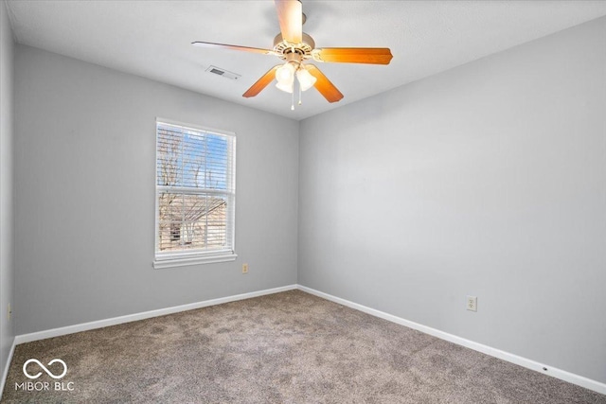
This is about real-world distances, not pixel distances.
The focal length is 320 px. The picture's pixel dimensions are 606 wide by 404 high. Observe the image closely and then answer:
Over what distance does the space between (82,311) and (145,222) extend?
3.02 ft

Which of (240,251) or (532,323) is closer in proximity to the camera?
(532,323)

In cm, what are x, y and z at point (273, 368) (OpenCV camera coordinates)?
(-21, 117, 223)

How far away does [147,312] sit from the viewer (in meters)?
3.16

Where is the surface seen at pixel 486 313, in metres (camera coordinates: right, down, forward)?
(1.47, 0.90, 2.55)

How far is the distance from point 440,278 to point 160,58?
123 inches

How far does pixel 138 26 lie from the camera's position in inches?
89.3

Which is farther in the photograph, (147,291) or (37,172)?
(147,291)

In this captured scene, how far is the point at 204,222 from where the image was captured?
143 inches

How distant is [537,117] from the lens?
2312 millimetres

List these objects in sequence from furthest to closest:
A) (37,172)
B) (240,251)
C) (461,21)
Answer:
(240,251), (37,172), (461,21)

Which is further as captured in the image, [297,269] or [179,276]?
[297,269]

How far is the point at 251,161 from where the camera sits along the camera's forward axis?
3.99 m

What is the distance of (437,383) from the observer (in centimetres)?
207

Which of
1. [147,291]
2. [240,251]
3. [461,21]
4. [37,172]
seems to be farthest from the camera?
[240,251]

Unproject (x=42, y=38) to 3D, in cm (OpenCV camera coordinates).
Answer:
(-202, -127, 246)

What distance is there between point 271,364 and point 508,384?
159 cm

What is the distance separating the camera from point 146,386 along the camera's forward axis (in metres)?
1.98

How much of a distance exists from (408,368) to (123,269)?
8.65 ft

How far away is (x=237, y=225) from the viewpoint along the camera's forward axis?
386 centimetres

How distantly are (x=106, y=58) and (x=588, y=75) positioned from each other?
3.67 m

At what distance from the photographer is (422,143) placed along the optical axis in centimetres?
303

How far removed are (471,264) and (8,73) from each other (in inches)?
147
